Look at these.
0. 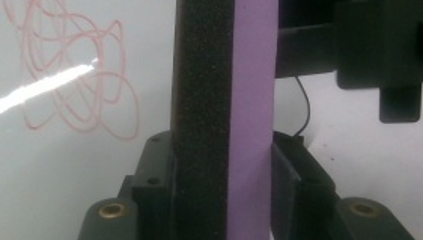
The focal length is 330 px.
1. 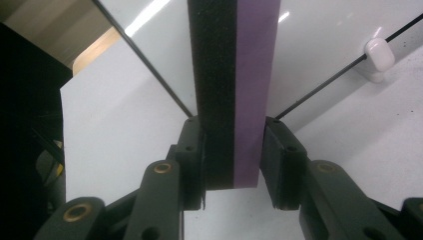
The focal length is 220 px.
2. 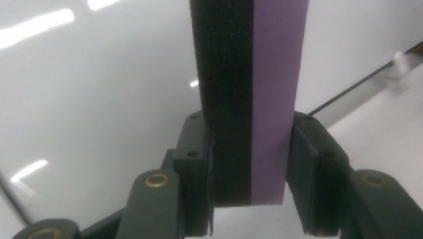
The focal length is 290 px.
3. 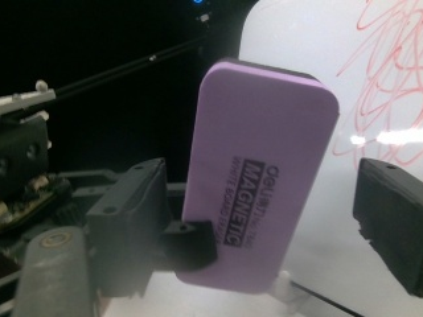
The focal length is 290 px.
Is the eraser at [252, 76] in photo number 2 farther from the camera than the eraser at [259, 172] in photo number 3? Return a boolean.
false
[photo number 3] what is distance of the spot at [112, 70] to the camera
1233 mm
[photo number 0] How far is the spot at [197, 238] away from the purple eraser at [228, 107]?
34 mm
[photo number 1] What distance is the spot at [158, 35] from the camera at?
132 mm
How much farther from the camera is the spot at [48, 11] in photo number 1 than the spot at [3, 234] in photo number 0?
779 mm
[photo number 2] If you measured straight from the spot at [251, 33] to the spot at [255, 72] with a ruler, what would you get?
10 mm
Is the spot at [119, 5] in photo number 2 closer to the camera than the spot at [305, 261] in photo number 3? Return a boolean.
true
